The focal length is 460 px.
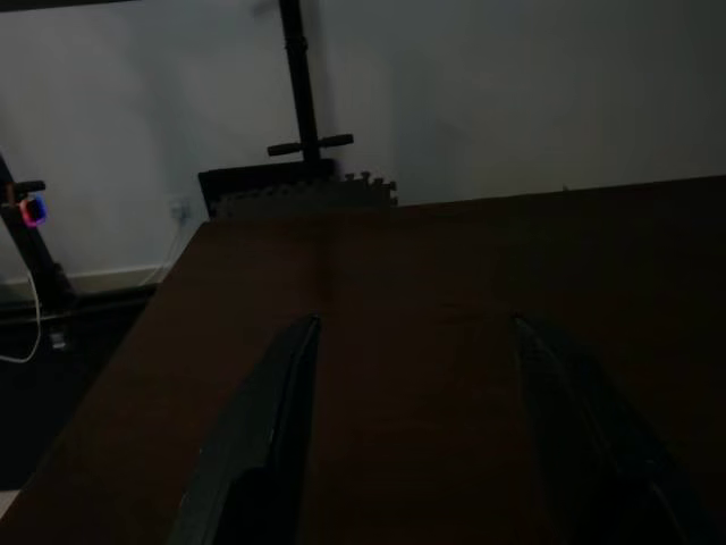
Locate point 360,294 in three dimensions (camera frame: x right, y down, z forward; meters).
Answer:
(-0.006, 0.027, 0.431)

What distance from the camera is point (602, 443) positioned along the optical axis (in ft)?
0.229

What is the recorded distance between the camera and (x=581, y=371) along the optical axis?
3.24 inches

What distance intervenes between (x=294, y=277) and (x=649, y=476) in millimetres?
420

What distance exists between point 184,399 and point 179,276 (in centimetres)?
18.4

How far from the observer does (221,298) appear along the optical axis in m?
0.449

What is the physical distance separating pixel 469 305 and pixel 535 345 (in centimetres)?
31.2

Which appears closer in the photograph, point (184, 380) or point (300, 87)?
point (184, 380)

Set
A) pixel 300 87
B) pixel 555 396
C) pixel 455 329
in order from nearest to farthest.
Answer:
pixel 555 396
pixel 455 329
pixel 300 87

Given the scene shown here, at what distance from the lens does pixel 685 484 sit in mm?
65

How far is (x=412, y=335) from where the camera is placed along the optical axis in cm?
37.2

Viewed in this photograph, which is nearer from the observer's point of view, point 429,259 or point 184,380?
point 184,380

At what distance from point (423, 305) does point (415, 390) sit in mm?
103

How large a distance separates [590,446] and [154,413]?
329 mm

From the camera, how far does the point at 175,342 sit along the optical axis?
1.307 feet

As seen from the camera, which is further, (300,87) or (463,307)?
(300,87)

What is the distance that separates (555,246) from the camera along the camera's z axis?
0.473m

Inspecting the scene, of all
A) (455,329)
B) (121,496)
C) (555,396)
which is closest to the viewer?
(555,396)

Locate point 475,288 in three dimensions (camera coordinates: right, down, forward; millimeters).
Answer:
(100, 21, 422)

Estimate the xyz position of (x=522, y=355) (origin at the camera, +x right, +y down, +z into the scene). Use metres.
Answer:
(0.034, 0.020, 0.100)

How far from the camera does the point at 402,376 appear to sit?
13.08 inches

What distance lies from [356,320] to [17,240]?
1.234m

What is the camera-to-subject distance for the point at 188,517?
0.061 m
